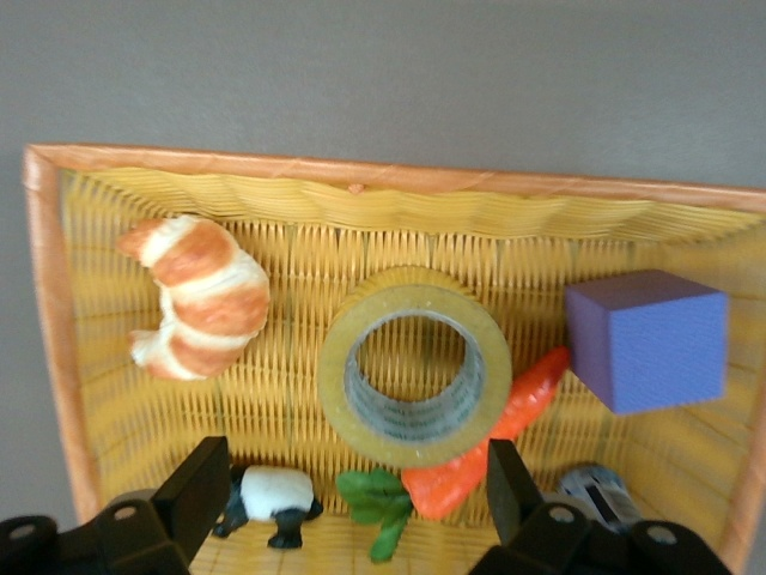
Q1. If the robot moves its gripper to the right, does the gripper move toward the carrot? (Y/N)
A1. Y

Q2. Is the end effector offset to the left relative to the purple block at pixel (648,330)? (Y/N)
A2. Y

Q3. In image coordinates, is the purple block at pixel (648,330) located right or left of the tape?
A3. right

